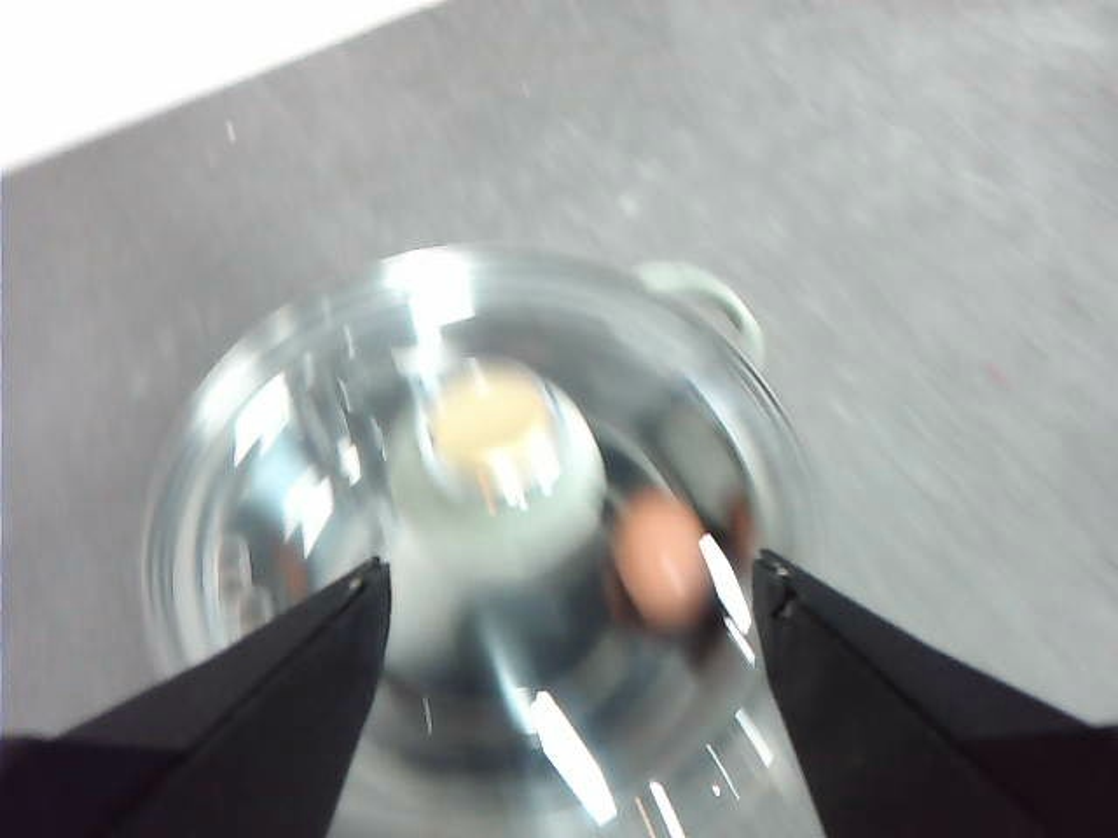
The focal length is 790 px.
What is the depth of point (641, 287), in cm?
35.1
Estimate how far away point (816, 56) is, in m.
0.65
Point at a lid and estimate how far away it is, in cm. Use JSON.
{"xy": [565, 461], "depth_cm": 26.1}
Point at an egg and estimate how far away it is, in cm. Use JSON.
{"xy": [661, 568], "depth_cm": 33.9}
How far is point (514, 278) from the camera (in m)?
0.35
